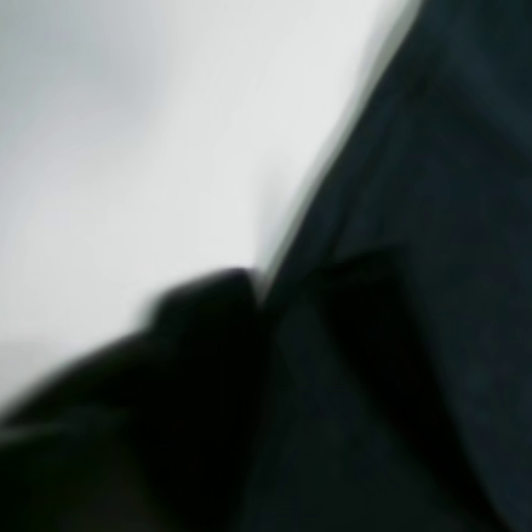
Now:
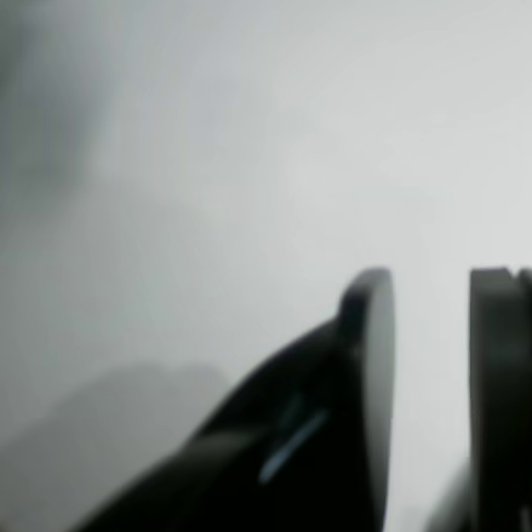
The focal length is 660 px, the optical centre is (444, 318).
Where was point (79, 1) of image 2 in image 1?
out of view
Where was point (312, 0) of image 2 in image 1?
out of view
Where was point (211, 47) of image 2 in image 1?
out of view
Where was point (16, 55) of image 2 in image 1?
out of view
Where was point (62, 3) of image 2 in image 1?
out of view
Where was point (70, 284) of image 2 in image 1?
out of view
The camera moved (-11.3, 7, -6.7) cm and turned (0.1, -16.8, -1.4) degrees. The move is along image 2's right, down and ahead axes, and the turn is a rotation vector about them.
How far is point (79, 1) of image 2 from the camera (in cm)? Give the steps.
In image 1: out of view, so can't triangulate
Depth ≈ 23.3 cm
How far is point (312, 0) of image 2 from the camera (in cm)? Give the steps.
In image 1: out of view, so can't triangulate
Depth ≈ 24.8 cm
